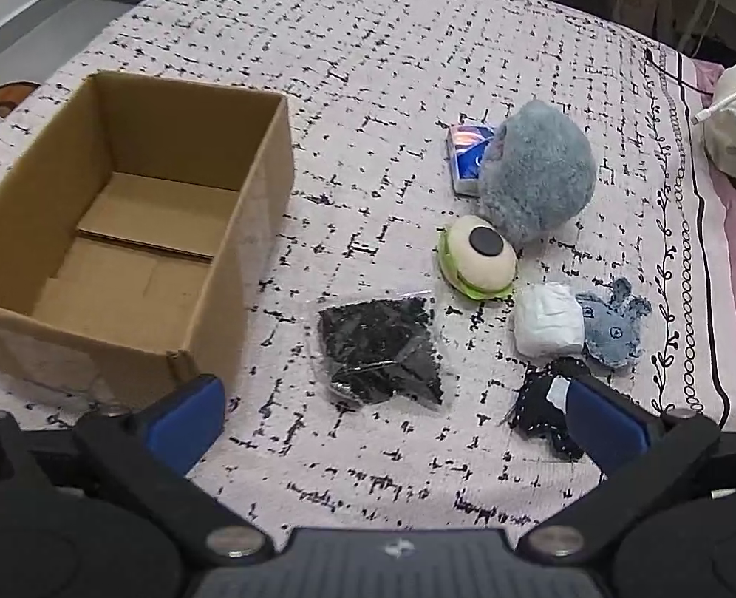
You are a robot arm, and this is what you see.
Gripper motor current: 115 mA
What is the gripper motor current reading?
The gripper motor current is 115 mA.
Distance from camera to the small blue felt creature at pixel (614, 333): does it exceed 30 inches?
No.
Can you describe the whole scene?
An open, empty cardboard box stands on the left of a pale cloth with black markings. To its right are a clear bag of black pieces, a fluffy grey-blue plush, a round cream and green item with a dark oval on it, a small blue and white packet and a few other soft items. The dark jaws of a gripper with blue pads reach in from the bottom.
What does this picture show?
A gripper faces an open cardboard box and several small items, including soft toys and a clear bag of black pieces, on a patterned cloth.
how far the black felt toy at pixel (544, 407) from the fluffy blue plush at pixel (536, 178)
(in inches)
5.7
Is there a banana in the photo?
No, there isn't.
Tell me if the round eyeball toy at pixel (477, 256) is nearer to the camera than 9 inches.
No.
